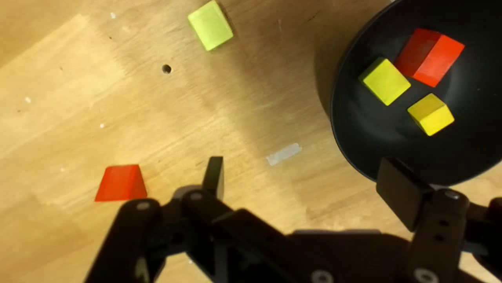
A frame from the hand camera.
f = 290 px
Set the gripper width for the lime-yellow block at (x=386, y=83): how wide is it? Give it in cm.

Approximately 3.9 cm.

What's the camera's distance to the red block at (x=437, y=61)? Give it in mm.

About 249 mm from the camera.

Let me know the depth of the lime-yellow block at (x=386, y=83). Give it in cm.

Looks like 26.8 cm.

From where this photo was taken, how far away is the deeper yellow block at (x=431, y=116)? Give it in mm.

The camera is 280 mm from the deeper yellow block at (x=431, y=116).

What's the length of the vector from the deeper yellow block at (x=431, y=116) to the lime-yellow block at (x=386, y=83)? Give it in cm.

5.9 cm or so.

